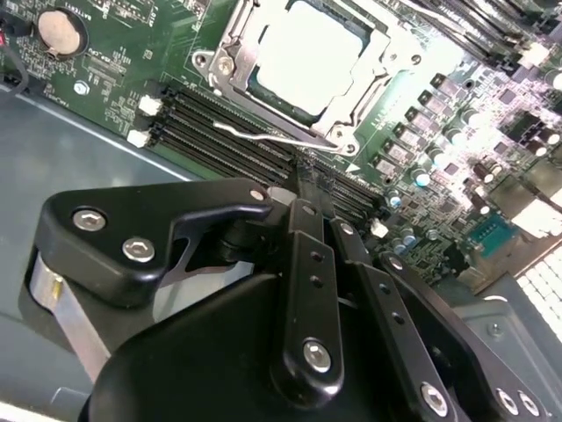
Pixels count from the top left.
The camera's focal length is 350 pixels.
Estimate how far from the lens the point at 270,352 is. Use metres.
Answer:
The point at 270,352 sits about 0.066 meters away.
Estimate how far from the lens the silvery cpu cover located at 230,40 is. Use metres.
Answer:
The silvery cpu cover located at 230,40 sits about 0.168 meters away.
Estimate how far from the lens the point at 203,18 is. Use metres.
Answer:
The point at 203,18 sits about 0.169 meters away.
